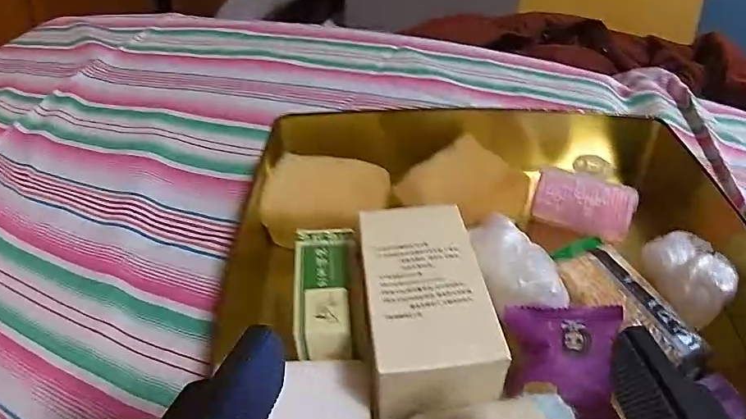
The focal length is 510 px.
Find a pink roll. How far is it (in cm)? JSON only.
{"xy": [582, 204], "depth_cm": 29.9}
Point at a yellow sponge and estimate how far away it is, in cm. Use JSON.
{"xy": [464, 175], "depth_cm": 30.5}
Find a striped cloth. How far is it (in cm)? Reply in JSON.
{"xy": [35, 234], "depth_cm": 26.9}
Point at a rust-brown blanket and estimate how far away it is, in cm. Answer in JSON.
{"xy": [714, 67], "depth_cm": 76.5}
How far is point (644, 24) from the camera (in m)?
0.94
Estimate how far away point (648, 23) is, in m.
0.94
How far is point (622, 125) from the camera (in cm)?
35.1
